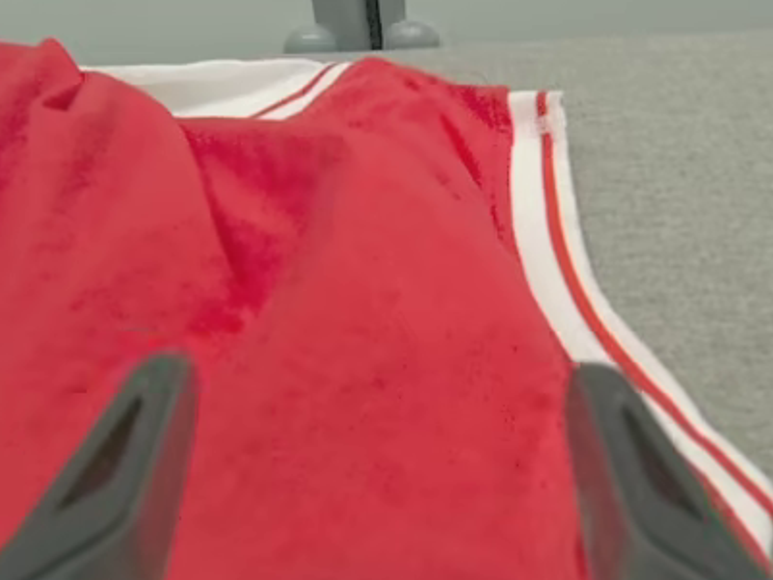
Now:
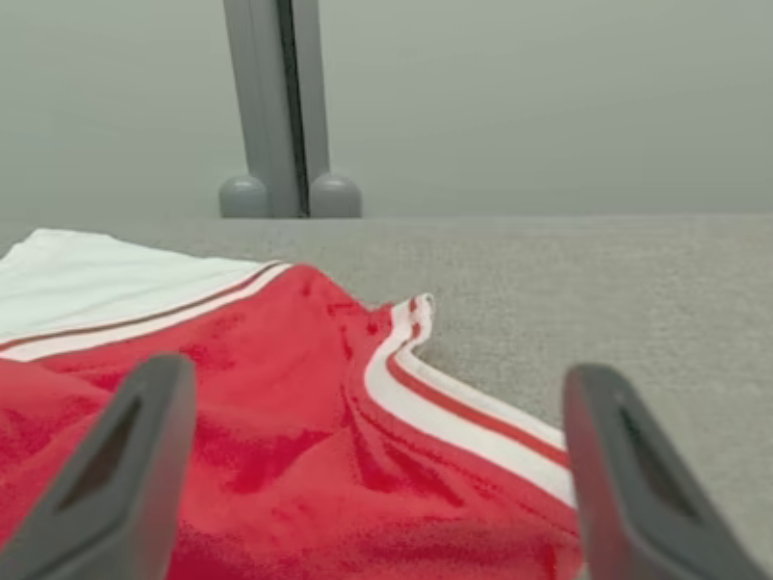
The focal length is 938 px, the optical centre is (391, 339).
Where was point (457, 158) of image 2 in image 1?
out of view
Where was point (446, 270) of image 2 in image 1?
[556, 92]
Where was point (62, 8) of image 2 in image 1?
out of view
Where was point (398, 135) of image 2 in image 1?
out of view
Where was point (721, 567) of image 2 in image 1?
on the gripper
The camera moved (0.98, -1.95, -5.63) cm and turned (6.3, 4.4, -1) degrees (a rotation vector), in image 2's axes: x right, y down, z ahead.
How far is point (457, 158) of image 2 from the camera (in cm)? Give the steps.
Same point in image 1: out of view, so can't triangulate
Depth: about 69.1 cm
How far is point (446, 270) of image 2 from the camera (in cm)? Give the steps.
Same point in image 1: (556, 92)
Lens distortion: small
Corrected for the turn = (556, 92) rotated by (-6.3, -4.4, 1) degrees = (483, 204)
Parallax in y = 204 - 270 = -66 px
Pixels from centre = 204 - 339 = -135 px
Depth = (focal length * move down - pixels from centre * move ahead) / parallax = (938 * (-1.95) - (-135) * (-5.63)) / (-66) = (-1829.1 - 760.05) / (-66) = -2589.15 / (-66) = 39.2 cm
